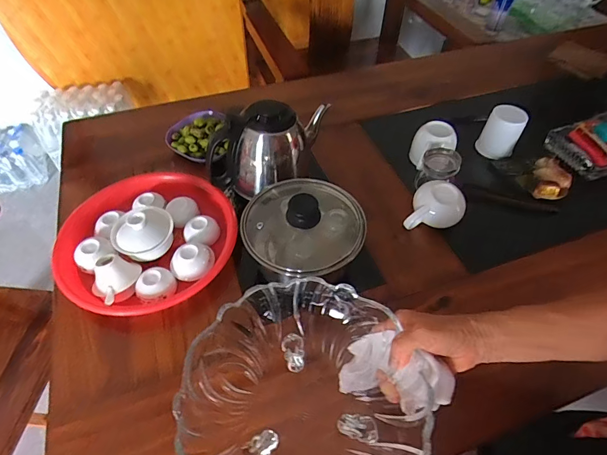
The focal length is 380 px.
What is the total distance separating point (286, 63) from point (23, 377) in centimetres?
98.7

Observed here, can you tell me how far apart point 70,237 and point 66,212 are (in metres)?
0.109

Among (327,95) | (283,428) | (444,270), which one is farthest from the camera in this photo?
(327,95)

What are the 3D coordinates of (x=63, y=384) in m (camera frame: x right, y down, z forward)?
(-0.289, 0.190, 0.461)

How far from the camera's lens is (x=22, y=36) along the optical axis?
136.3 cm

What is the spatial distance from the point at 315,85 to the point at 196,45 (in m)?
0.938

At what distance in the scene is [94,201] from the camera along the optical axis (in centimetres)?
59.8

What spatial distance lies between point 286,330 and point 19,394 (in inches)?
26.40

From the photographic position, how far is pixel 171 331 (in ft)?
1.644

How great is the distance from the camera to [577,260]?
57.3 cm

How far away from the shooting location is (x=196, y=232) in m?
0.568

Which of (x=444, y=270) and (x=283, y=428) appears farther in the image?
(x=444, y=270)

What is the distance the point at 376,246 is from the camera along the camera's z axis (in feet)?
1.920

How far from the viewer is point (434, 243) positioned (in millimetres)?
598

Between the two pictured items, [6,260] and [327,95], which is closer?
[327,95]

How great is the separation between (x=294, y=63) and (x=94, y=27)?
848 millimetres

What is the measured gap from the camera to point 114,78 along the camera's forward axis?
1536mm

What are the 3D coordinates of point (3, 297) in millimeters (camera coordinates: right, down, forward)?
(-707, 164, 902)

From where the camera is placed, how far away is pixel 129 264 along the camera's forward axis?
529 mm

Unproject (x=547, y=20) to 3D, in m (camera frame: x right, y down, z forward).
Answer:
(0.907, -0.769, 1.419)

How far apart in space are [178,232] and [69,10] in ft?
4.098

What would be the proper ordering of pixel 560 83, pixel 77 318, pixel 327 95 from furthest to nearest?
pixel 560 83 → pixel 327 95 → pixel 77 318

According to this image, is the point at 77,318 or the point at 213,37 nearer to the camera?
the point at 77,318
